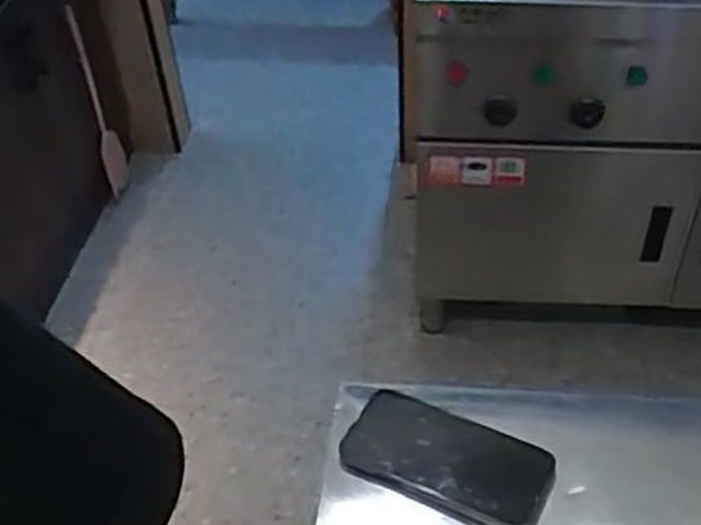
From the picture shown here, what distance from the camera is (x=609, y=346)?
5.536 feet

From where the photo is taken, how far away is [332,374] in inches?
64.15

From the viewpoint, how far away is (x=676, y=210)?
1.368 m

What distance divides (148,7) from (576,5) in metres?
1.399

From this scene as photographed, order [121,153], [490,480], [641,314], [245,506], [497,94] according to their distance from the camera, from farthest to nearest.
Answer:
[121,153] > [641,314] > [245,506] > [497,94] > [490,480]

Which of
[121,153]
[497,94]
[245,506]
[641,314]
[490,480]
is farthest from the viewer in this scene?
[121,153]

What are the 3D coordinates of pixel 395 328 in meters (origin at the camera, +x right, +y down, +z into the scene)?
(0.099, 0.142, 1.786)

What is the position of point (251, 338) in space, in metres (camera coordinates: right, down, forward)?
(-0.199, 0.158, 1.734)

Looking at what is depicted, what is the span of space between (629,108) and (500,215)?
31.0cm

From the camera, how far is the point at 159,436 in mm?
352

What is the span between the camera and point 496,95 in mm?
1282

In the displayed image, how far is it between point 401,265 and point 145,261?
61.8cm

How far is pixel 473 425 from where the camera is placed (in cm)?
66.1

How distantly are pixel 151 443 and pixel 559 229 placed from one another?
46.98 inches

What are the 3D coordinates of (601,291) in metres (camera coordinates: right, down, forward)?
(0.468, 0.054, 1.522)

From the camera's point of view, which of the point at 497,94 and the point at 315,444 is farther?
the point at 315,444

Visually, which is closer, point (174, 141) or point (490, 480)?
point (490, 480)

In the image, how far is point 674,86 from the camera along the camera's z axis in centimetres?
119.6

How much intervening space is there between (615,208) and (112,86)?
1.423 m

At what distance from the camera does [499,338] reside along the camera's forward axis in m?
1.739

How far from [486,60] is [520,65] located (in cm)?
5.3

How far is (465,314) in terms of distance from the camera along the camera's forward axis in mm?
1705

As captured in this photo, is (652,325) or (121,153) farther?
(121,153)
